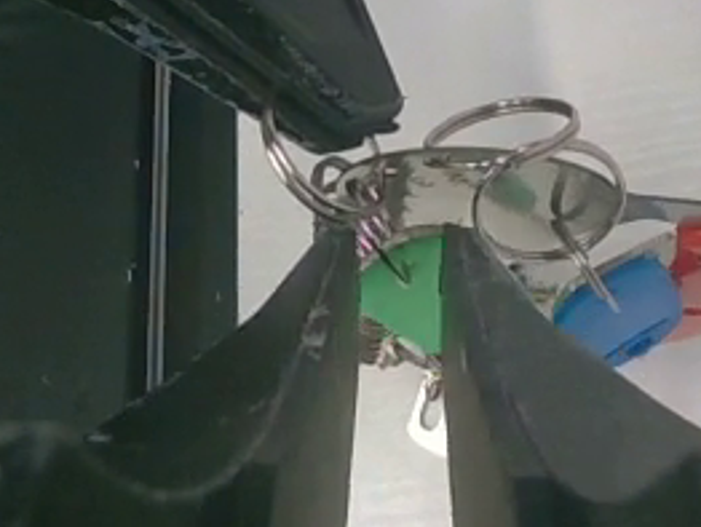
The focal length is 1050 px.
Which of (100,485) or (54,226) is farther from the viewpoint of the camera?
(54,226)

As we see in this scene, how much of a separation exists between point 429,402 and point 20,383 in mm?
143

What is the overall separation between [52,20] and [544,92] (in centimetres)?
19.5

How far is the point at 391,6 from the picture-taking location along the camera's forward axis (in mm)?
345

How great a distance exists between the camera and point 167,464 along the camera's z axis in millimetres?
75

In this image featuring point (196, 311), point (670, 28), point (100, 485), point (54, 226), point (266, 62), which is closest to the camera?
point (100, 485)

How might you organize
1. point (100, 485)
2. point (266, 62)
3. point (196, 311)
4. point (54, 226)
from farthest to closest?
point (54, 226), point (196, 311), point (266, 62), point (100, 485)

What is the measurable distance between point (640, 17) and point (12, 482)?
30.5 centimetres

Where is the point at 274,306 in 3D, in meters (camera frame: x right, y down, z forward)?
(-0.008, 0.004, 0.115)

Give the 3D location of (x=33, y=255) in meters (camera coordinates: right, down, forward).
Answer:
(-0.109, -0.004, 0.368)

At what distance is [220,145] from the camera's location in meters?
0.36

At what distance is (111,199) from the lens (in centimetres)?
36.4

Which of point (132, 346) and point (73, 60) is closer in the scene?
point (132, 346)

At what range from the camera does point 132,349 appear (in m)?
0.35

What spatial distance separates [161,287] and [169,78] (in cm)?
7.7

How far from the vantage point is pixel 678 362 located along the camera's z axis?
282mm

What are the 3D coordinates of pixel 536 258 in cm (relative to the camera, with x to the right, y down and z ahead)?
(2.8, -0.1, 15.9)

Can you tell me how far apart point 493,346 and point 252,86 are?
0.06 m

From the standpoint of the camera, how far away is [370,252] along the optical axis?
161 mm

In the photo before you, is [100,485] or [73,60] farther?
[73,60]

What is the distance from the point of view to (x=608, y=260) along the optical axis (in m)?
0.17

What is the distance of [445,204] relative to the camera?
0.513 ft

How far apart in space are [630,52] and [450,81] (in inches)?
2.25
